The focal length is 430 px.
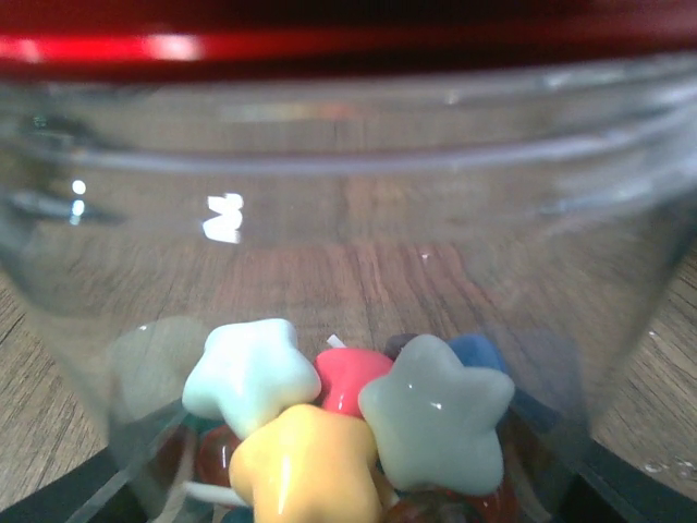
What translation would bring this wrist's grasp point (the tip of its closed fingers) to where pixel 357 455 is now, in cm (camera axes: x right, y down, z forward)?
(0.0, -0.7, -3.6)

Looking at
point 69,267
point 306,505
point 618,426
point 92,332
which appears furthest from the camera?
point 69,267

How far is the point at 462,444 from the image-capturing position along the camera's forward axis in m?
0.060

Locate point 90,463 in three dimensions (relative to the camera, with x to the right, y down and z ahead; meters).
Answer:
(-0.037, 0.029, 0.061)

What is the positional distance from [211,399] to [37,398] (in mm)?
107

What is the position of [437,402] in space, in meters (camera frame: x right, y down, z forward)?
(0.014, 0.021, 0.063)

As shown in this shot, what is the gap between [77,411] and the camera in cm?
13.3

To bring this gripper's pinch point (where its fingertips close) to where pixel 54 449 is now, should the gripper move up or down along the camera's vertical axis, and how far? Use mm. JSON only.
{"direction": "down", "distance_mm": 20}

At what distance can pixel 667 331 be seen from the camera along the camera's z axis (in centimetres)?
15.7

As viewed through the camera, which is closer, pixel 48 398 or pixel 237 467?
pixel 237 467

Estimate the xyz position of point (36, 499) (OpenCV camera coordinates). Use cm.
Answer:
(-3.9, 3.0, 5.3)

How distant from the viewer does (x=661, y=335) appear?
0.156 meters

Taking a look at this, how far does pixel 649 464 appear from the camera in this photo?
11.6cm

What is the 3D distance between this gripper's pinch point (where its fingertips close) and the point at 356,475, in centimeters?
3.9

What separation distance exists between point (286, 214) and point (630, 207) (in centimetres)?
16.1

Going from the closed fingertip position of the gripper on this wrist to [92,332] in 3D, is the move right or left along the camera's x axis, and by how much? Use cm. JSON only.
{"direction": "left", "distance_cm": 9.4}

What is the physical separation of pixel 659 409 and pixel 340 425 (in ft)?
0.399

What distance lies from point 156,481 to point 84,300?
0.123 meters

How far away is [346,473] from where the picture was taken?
5.7cm

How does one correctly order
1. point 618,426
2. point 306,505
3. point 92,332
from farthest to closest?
point 92,332
point 618,426
point 306,505

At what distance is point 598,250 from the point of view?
185 millimetres

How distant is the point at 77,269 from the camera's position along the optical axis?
0.176m

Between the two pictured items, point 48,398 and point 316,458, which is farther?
point 48,398

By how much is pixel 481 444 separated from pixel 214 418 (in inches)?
1.67

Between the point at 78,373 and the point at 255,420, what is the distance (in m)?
0.112

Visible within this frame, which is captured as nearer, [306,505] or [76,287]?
[306,505]

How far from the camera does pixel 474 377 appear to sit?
0.067 meters
